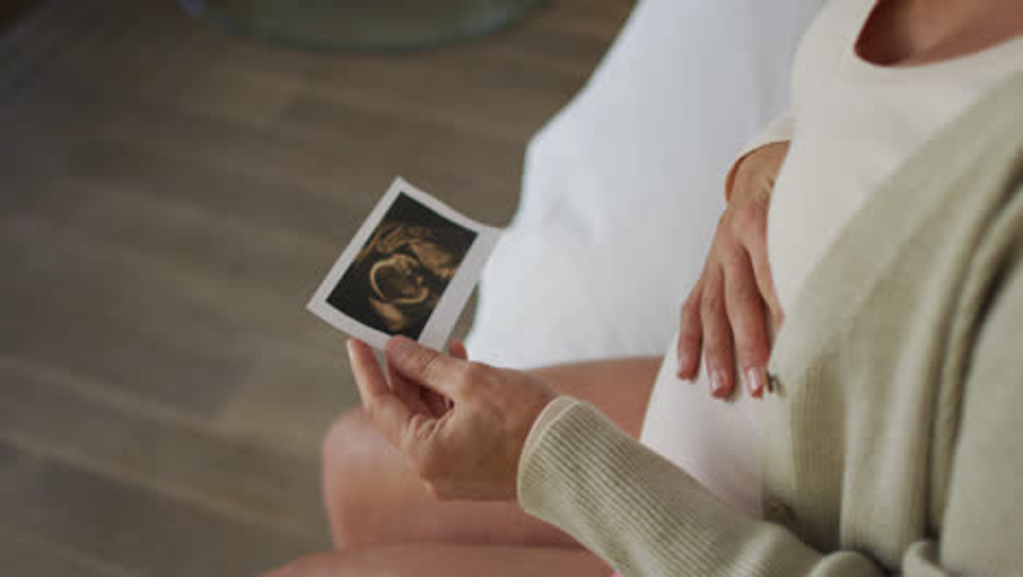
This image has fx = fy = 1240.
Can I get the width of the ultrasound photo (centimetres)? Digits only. 8.0
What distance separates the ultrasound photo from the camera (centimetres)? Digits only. 73.3
